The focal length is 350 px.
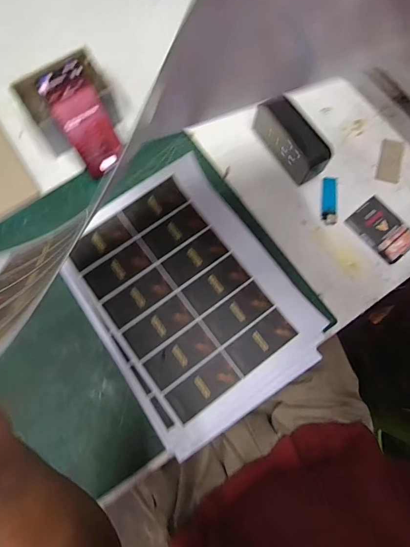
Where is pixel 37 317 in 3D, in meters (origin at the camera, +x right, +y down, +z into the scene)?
(-0.249, 0.065, 0.503)

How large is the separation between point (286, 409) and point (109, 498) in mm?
297

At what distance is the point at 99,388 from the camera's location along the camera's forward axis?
50.1cm

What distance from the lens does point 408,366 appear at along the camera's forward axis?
3.475 ft

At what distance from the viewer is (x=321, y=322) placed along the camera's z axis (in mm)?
467

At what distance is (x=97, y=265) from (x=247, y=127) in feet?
1.17

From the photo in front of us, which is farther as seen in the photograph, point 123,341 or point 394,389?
point 394,389

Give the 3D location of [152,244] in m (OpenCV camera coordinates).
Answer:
(-0.076, -0.042, 0.491)

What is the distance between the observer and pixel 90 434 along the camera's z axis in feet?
1.59

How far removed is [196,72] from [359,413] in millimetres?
601

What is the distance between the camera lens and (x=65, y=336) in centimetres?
51.0

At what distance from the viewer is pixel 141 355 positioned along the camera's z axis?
45.3 centimetres

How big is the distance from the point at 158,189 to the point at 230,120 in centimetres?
22.0

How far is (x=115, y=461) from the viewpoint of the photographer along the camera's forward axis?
482mm

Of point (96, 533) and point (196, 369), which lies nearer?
point (96, 533)

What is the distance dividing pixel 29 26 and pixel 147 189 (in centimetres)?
49.3

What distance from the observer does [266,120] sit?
1.848ft

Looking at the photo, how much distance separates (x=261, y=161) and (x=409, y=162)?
25.2cm

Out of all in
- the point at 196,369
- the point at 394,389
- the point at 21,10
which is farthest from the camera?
the point at 394,389

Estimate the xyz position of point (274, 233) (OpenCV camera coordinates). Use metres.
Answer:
(0.112, -0.065, 0.566)

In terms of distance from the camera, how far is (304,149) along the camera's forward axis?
0.53 m

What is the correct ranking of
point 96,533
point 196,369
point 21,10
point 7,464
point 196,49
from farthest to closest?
1. point 21,10
2. point 196,49
3. point 196,369
4. point 96,533
5. point 7,464

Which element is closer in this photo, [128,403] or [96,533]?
[96,533]
